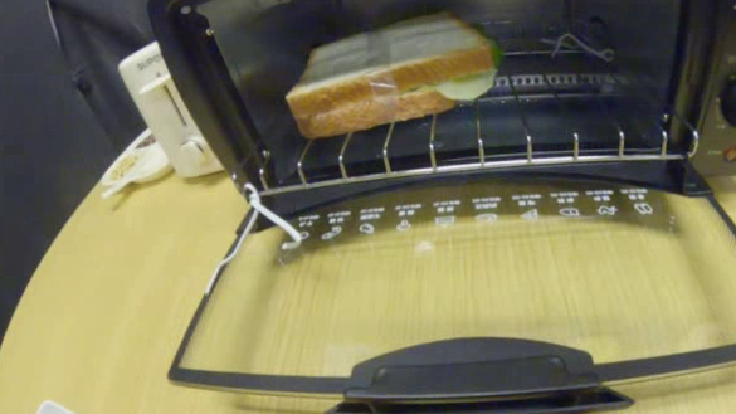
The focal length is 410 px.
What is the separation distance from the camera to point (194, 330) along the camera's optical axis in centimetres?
18.7

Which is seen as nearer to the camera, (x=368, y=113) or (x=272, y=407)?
(x=272, y=407)

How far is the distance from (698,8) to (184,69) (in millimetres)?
259

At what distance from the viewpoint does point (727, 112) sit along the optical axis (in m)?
0.144

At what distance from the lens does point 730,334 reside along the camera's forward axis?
0.379 ft

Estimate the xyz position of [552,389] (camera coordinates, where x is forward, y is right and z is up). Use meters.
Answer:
(0.102, 0.054, -0.064)

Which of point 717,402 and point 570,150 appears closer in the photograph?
point 717,402

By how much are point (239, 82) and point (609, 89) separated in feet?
0.802

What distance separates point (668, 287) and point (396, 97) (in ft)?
0.564

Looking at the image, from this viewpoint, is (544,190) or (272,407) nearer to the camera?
(272,407)

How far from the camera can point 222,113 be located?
8.74 inches

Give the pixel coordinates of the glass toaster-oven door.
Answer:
(478, 285)

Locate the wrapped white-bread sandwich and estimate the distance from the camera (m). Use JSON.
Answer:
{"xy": [398, 74], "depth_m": 0.191}

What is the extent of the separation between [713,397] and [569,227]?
0.129 meters

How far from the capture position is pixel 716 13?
11.5cm

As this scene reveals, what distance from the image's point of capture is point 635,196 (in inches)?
7.98

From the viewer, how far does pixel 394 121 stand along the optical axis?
20.6cm

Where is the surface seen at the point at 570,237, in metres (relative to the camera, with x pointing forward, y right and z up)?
(0.196, 0.106, -0.016)

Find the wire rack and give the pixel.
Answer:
(530,142)

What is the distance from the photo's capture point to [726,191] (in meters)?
0.184
